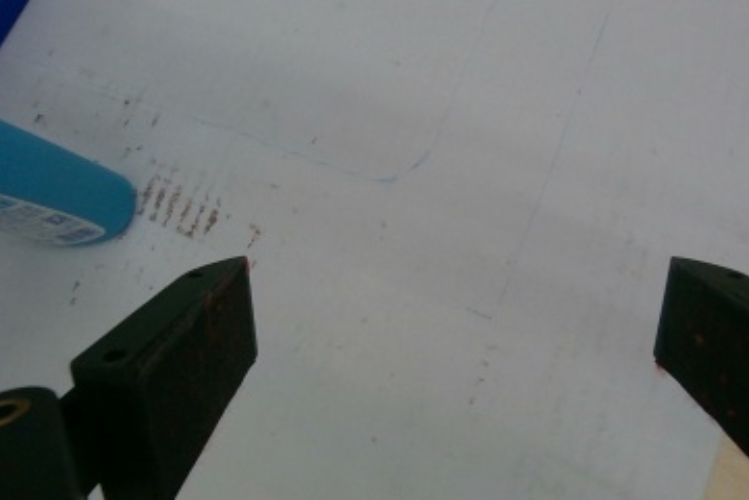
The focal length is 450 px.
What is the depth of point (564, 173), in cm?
25.3
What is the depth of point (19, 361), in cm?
27.6
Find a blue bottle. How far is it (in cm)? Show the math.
Pixel: (48, 196)
Opposite edges: (20, 232), (58, 149)
Size in the image = √((58 − 20)² + (232 − 149)²) = 91 px
Actual size ≈ 5.2 cm
Depth = focal length × actual size / size in the image = 450 × 5.2 / 91 = 25.7 cm
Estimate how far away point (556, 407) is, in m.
0.224
